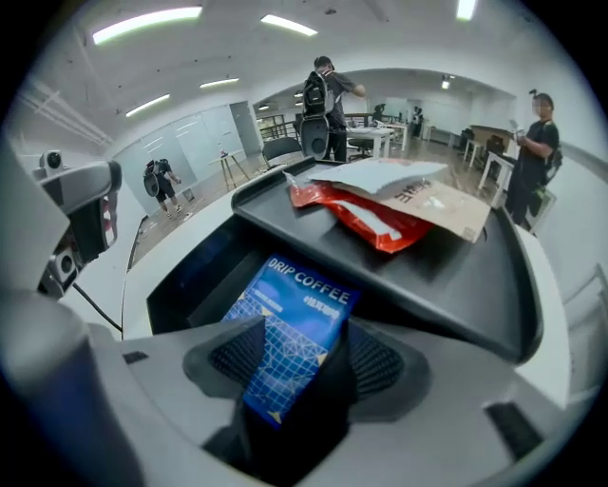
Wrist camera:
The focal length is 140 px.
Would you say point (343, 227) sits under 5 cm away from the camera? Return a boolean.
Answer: False
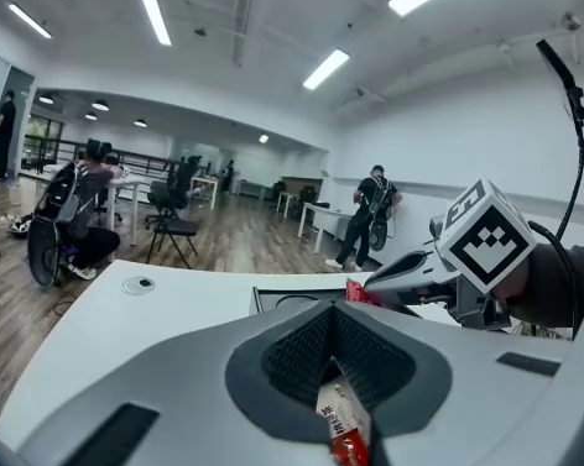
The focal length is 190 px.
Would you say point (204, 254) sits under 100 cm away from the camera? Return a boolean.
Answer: False
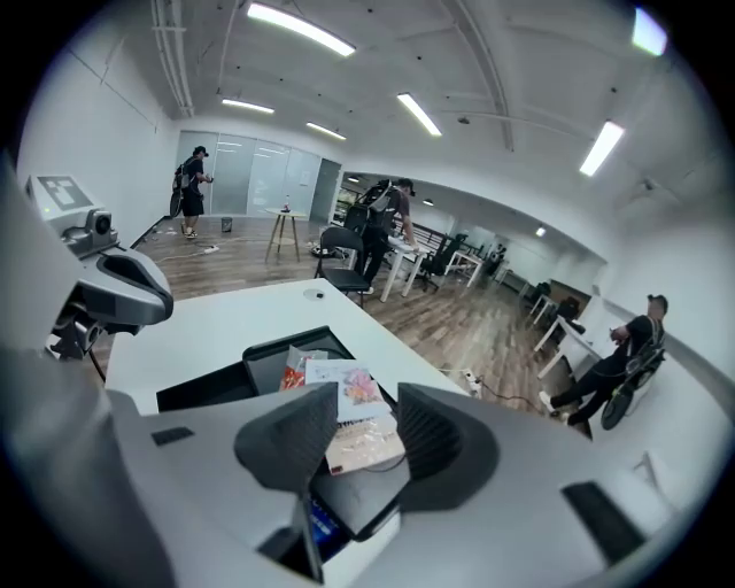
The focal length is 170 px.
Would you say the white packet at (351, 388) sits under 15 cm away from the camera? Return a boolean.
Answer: False
